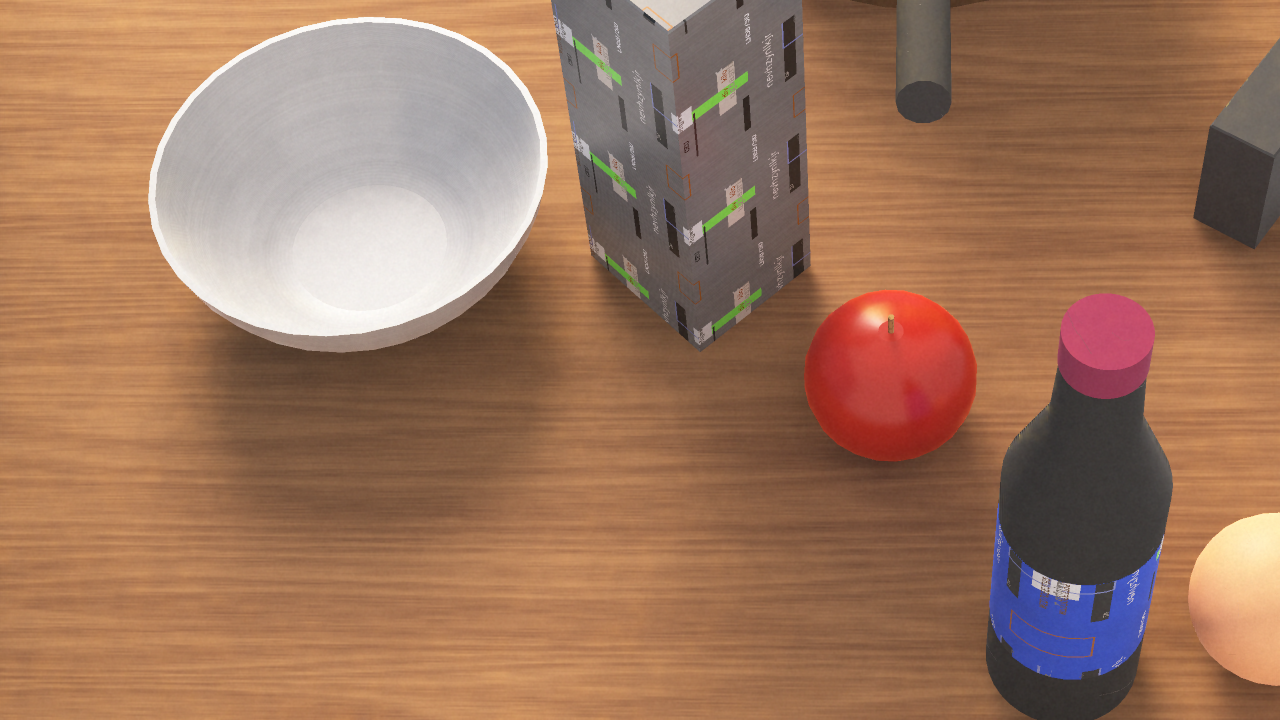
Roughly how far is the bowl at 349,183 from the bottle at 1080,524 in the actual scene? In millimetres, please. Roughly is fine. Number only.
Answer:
432
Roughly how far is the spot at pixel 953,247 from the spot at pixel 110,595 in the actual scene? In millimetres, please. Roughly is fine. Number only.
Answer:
397
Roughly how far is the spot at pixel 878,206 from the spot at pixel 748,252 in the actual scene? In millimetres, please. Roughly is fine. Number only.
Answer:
92
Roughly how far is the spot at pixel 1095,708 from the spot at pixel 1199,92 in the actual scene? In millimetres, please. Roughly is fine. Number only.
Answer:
324
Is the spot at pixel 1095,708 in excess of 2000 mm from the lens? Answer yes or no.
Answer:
no
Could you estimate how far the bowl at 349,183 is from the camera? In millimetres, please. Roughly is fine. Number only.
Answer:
1146
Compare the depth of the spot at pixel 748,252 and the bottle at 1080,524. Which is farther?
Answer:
spot at pixel 748,252
